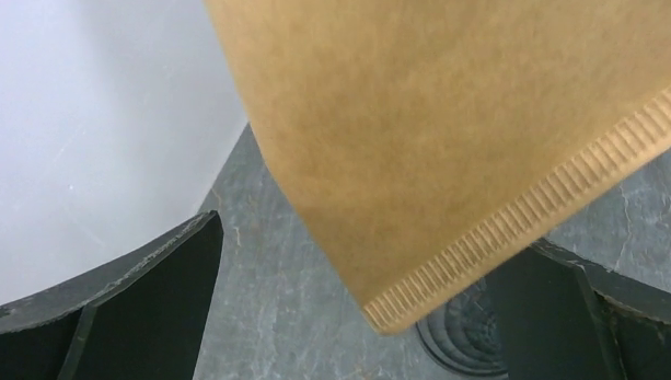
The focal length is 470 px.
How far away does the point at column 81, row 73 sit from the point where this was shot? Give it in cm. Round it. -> That's 66 cm.
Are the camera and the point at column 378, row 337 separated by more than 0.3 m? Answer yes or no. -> Yes
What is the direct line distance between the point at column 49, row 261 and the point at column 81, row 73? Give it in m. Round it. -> 0.26 m or so.
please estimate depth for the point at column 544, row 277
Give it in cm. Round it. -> Close to 10 cm.
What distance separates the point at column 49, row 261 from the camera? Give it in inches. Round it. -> Approximately 26 in.
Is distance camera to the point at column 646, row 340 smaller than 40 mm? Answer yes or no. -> No
